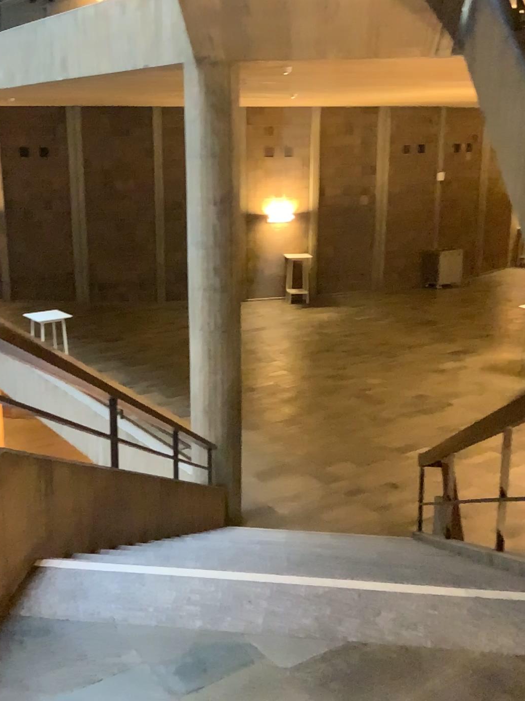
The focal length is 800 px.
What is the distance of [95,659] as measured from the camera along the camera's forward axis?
2356mm

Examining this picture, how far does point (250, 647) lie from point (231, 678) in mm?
150

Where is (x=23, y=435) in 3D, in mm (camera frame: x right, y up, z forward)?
(-949, -339, 3176)

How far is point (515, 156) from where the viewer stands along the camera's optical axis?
4.31 meters

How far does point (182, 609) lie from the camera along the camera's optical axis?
2602 millimetres

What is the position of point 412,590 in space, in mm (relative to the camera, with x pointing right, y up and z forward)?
(504, -805, 2753)

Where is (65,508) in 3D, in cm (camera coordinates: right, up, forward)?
(-78, -62, 319)

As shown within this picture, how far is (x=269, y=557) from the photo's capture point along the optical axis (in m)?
3.75

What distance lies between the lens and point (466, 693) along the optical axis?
226cm

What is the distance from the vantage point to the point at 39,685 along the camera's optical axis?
224 cm

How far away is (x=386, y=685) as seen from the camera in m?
2.29

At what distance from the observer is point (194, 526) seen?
189 inches

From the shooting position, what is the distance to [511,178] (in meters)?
4.34
